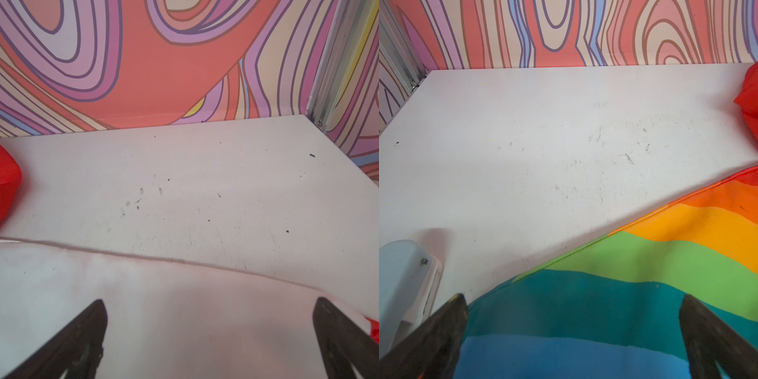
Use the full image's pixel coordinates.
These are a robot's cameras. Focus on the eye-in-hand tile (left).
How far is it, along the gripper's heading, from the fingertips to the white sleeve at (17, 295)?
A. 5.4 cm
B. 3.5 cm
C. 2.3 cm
A
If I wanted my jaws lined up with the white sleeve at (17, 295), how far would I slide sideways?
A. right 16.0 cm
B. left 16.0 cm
B
